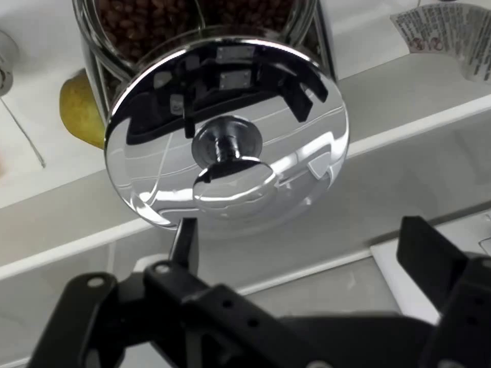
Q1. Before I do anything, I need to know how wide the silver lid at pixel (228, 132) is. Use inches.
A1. 4.8 in.

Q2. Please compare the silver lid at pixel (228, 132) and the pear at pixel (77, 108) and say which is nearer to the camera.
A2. The silver lid.

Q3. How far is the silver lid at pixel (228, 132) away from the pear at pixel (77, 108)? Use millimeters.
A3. 200 mm.

